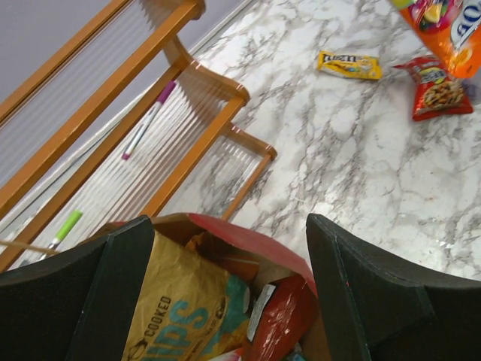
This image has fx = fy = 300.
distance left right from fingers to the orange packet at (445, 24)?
23 centimetres right
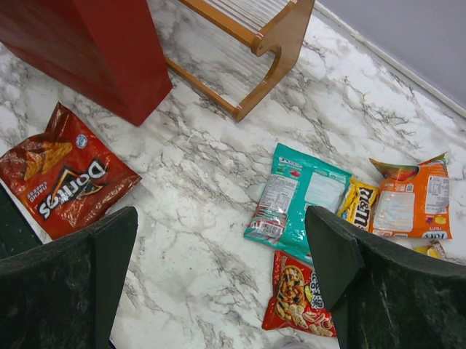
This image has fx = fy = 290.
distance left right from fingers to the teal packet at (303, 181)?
12 centimetres right
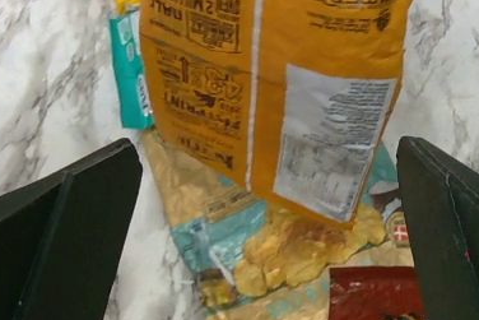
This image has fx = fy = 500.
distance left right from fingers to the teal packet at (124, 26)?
16 centimetres left
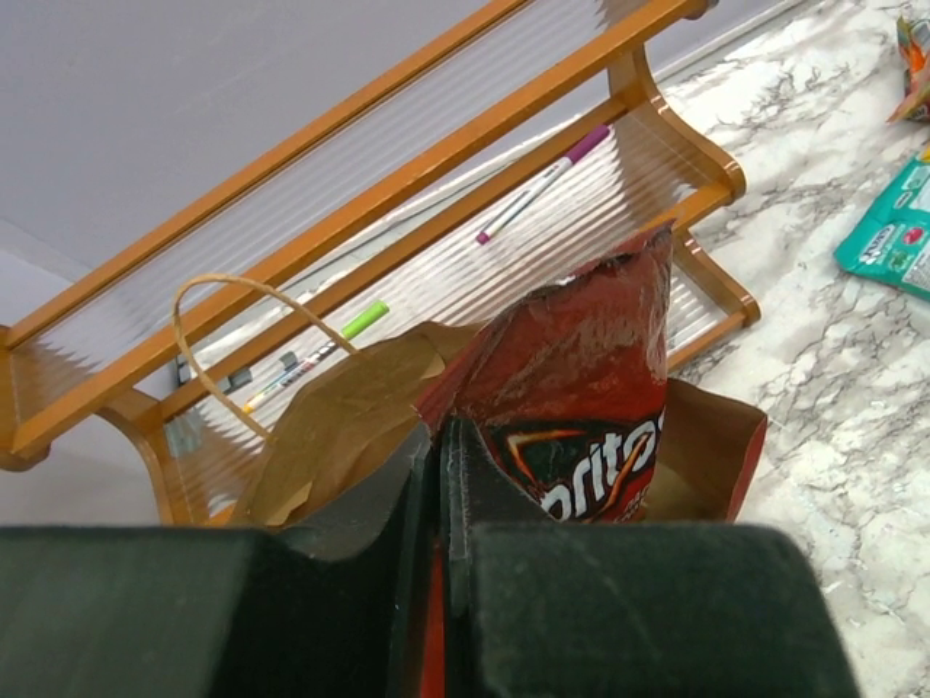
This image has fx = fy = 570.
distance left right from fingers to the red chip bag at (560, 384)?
3 centimetres right
